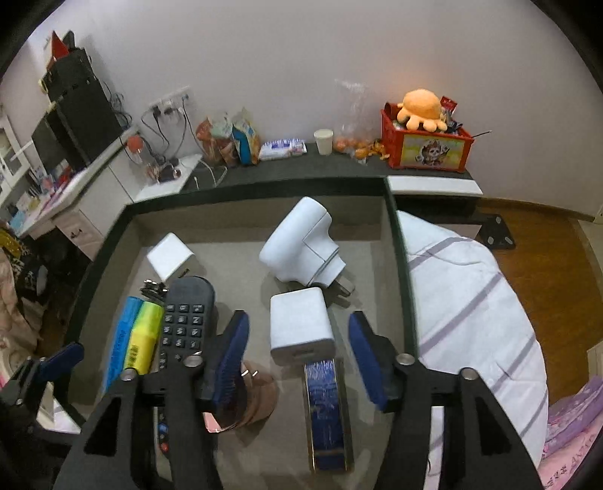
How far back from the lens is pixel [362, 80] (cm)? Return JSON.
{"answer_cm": 67}
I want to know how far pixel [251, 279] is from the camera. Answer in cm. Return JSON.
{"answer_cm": 20}
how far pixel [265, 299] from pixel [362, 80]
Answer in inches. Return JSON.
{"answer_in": 36}
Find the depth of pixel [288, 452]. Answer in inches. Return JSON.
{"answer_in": 4}
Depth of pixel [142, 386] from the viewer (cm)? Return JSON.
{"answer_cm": 6}
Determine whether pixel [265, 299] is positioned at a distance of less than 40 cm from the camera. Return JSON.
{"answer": true}
